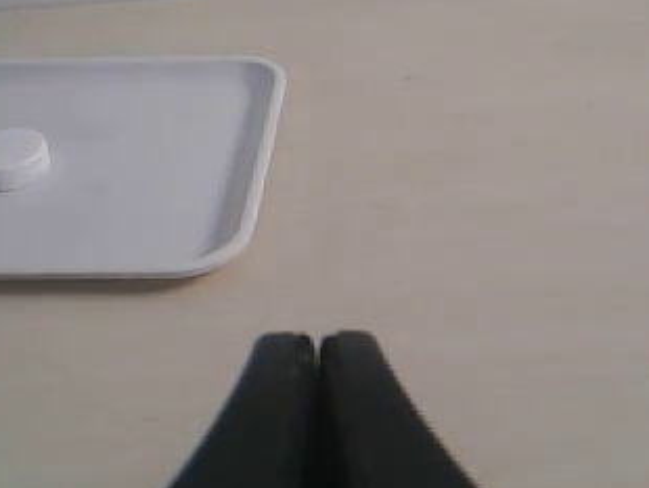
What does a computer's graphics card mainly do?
A graphics card mainly produces the images shown on the screen.
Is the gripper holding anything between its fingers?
No, there is nothing between the gripper's fingers.
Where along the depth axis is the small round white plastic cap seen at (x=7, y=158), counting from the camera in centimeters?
50.5 centimeters
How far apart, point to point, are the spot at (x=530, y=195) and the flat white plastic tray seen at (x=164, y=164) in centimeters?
17.9 centimeters
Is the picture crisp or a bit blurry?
The picture is a bit soft and blurry.
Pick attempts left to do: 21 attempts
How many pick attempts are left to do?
21 attempts
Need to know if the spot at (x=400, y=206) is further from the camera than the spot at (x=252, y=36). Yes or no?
no
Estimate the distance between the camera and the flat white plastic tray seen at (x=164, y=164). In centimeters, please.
51.2 centimeters
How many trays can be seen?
There is one tray in view.
